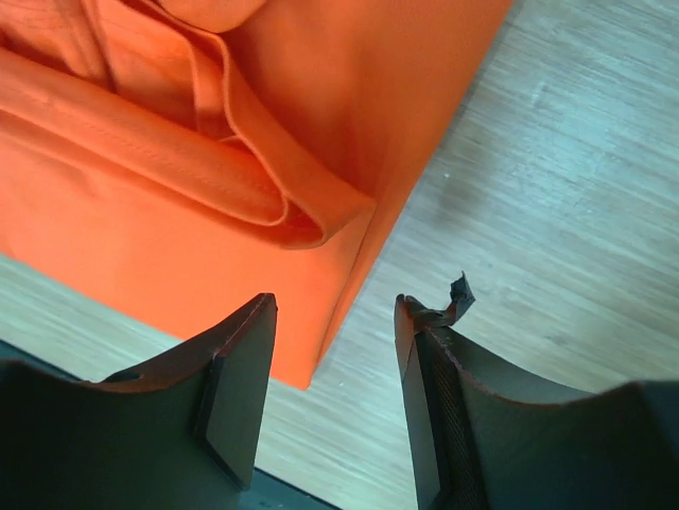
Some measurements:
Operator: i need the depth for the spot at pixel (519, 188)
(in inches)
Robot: 6.2
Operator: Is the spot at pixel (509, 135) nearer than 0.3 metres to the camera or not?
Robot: yes
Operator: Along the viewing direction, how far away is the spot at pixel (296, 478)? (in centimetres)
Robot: 33.2
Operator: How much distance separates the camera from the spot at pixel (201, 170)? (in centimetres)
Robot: 15.0
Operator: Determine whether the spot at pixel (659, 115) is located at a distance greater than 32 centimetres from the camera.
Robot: no
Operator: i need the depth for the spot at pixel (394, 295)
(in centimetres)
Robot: 20.3
